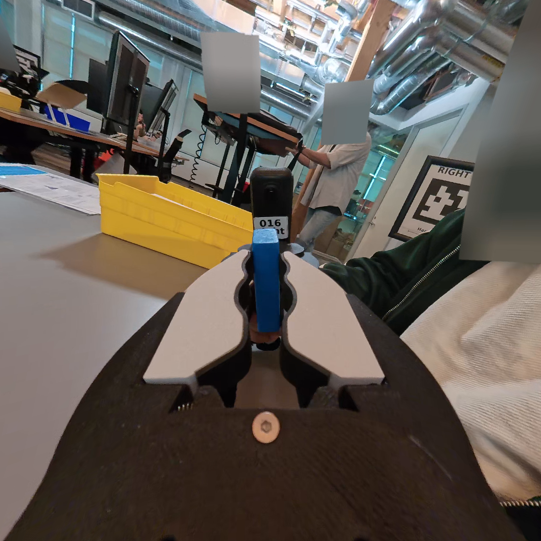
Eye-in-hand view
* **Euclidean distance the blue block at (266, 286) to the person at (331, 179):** 211.1 cm
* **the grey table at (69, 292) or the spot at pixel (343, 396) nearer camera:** the spot at pixel (343, 396)
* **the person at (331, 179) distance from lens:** 201.2 cm
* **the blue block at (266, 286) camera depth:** 13.4 cm
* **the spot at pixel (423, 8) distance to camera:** 177.6 cm
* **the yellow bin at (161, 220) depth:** 40.4 cm
